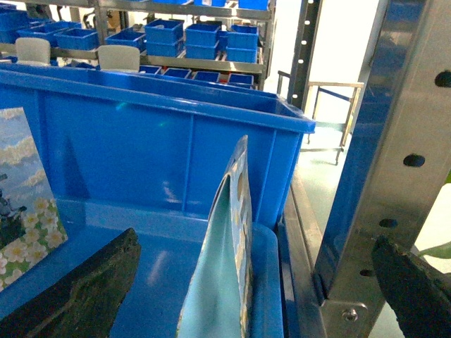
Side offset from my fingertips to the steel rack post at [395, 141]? For the fingers to line up with the steel rack post at [395, 141], the hand should shift 9.1 cm to the right.
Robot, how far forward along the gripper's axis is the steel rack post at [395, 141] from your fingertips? Along the gripper's pointing direction, the steel rack post at [395, 141] lies ahead of the fingertips by 8.5 cm.
